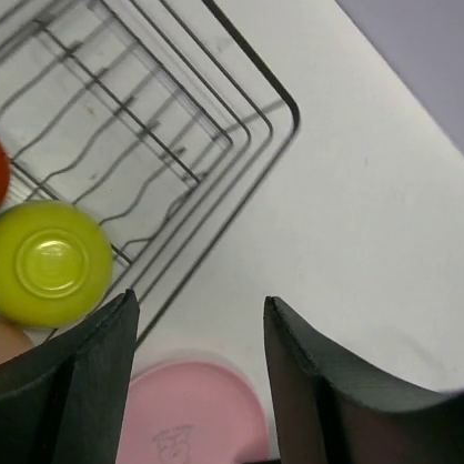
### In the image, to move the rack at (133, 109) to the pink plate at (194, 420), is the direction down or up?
Down.

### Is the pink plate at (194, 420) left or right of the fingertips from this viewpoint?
Left.

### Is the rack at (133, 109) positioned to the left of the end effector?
Yep.

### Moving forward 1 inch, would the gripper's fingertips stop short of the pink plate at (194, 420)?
Yep.

